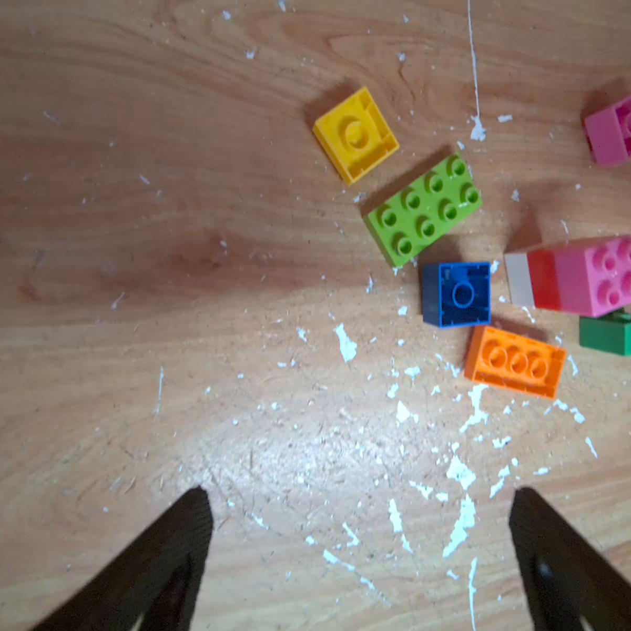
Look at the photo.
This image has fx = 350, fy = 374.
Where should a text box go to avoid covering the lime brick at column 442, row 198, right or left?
left
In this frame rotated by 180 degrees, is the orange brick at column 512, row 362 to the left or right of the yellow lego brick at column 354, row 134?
left
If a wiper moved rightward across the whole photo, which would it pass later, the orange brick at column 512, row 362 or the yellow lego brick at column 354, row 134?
the orange brick
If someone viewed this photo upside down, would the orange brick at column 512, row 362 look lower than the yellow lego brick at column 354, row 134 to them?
no
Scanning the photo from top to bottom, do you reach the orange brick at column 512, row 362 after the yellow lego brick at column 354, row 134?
yes
